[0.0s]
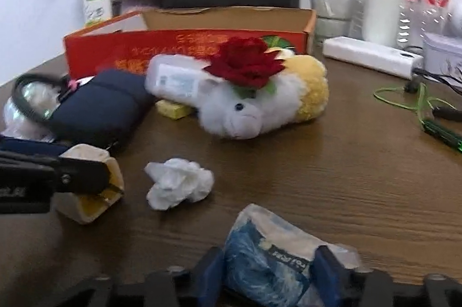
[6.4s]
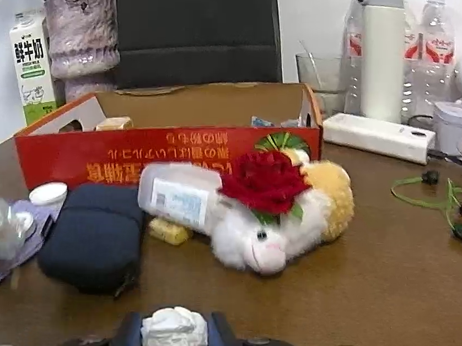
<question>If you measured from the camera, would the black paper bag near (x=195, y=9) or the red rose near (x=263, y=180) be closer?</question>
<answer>the red rose</answer>
